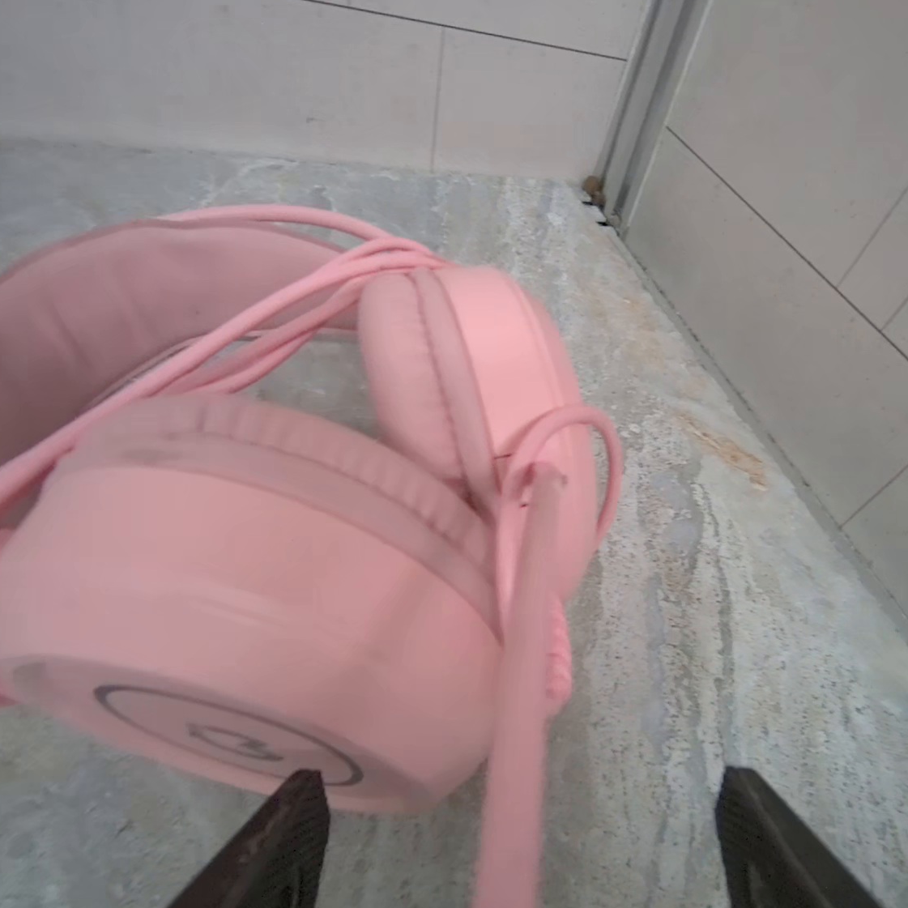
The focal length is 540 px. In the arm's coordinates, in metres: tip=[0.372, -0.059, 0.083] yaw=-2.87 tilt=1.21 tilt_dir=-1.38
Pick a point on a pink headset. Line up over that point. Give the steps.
Pink headset: pixel (251, 588)
Where the gripper would land: (457, 879)
Gap right in the image: about -0.045 m
Gap up in the image: about 0.019 m
Image right, in the arm's axes = (cos(yaw), sin(yaw)) = (cos(-2.87), sin(-2.87)) = (-0.963, -0.268)
Image up, in the arm's axes = (-sin(yaw), cos(yaw)) = (0.268, -0.963)
Move = gap right * image right + gap up * image up = -0.045 * (-0.963, -0.268) + 0.019 * (0.268, -0.963) = (0.048, -0.006) m
New position = tip + move = (0.372, -0.059) + (0.048, -0.006) = (0.420, -0.065) m
Length of the move = sqrt(0.048^2 + (-0.006)^2) = 0.048 m
Already lined up (within 0.02 m)? 0.048 >= 0.02, so no
